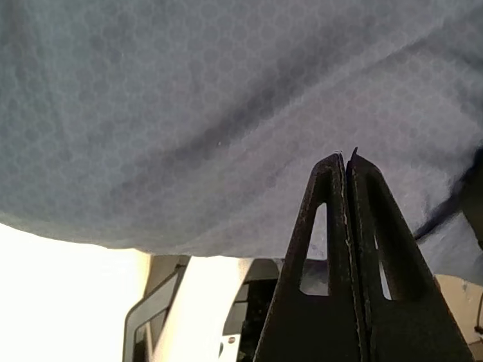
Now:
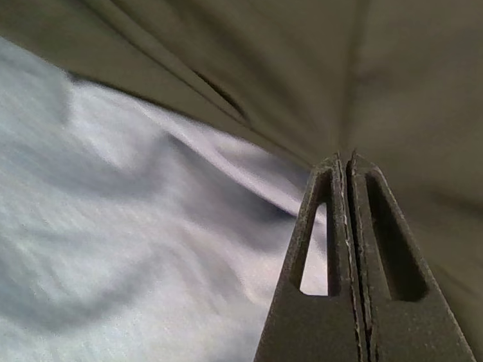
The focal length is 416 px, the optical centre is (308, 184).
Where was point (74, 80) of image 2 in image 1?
out of view
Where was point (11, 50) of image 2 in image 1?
out of view
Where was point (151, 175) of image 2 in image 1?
out of view
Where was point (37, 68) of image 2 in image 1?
out of view
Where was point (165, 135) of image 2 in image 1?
out of view
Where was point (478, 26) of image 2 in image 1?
out of view
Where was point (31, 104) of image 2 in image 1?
out of view
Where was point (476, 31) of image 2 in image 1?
out of view
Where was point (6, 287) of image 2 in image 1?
out of view
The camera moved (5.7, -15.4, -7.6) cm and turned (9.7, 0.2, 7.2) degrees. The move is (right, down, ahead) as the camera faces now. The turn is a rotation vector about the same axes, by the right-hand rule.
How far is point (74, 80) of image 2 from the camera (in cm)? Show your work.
Match in image 1: out of view, so can't triangulate
Depth ≈ 20.3 cm
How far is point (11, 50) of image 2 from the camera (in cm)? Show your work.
Match in image 1: out of view, so can't triangulate
Depth ≈ 20.6 cm
